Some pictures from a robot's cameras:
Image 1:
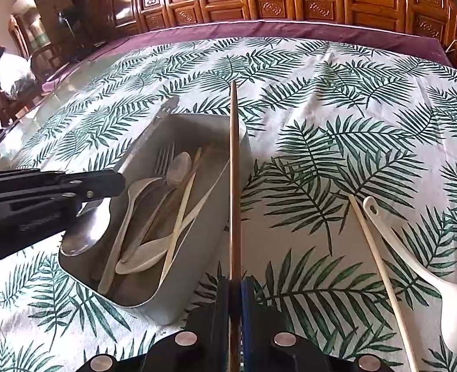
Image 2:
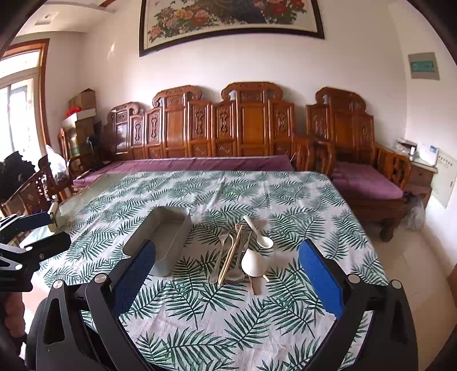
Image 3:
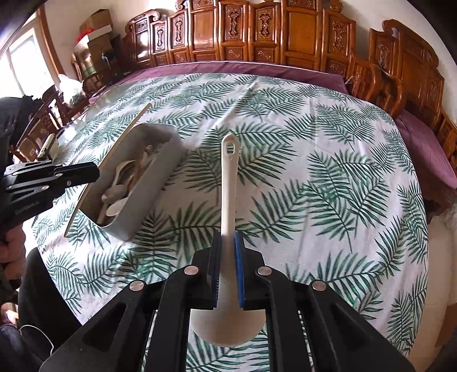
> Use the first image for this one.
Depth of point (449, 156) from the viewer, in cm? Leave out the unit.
25.7
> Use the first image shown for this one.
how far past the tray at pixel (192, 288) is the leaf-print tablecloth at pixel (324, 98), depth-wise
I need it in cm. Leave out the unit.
15.4
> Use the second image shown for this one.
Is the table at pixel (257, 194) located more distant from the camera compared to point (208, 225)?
yes
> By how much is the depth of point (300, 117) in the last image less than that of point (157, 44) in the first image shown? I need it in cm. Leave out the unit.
76.8
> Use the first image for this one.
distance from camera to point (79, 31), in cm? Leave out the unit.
138.6
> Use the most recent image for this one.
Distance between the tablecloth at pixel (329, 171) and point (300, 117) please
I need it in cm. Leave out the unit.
16.3
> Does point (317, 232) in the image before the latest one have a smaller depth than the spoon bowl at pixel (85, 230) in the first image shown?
no
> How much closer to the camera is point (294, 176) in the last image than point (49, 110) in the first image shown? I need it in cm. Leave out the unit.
36.6
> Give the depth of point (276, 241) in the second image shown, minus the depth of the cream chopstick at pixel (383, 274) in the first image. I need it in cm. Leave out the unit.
24.1
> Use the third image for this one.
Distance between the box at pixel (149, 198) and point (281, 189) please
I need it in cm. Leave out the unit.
20.4
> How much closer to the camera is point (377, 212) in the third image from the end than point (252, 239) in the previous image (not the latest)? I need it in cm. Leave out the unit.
22.5
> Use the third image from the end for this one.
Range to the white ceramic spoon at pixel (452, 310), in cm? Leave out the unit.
13.8
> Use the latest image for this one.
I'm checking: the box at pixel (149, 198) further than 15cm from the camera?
yes
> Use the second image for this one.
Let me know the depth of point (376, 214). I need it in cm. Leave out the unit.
82.1
